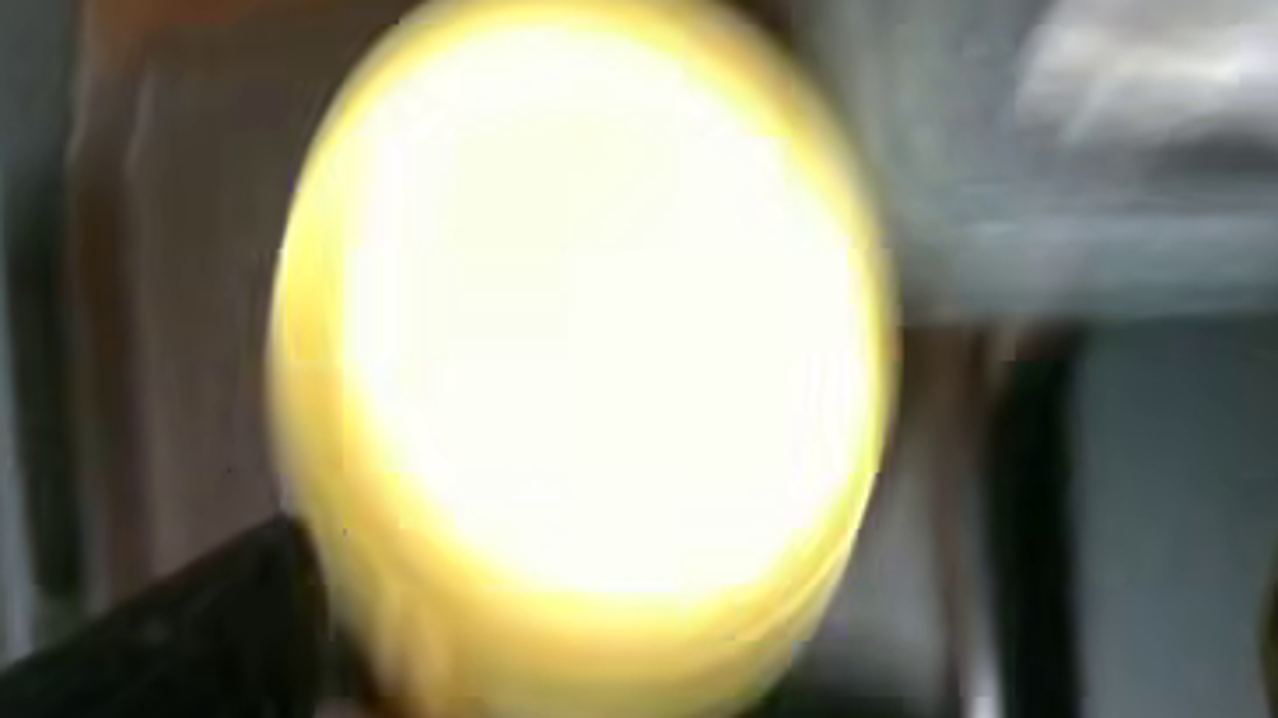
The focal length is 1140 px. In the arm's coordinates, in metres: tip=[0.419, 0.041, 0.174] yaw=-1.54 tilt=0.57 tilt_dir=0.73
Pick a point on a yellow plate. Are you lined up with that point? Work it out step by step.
Yellow plate: pixel (586, 306)
Where the gripper would land: (1084, 352)
Gap right in the image ≈ -0.133 m
Gap up in the image ≈ 0.006 m
Image right, in the arm's axes = (cos(yaw), sin(yaw)) = (cos(-1.54), sin(-1.54)) = (0.031, -1.000)
Image up, in the arm's axes = (-sin(yaw), cos(yaw)) = (1.000, 0.031)
Move = gap right × image right + gap up × image up = -0.133 × (0.031, -1.000) + 0.006 × (1.000, 0.031) = (0.002, 0.133) m
Goal = tip + move = (0.419, 0.041) + (0.002, 0.133) = (0.421, 0.174) m
Length of the move = √(0.002² + 0.133²) = 0.133 m
Lined up (within 0.02 m)? 0.133 ≥ 0.02, so no
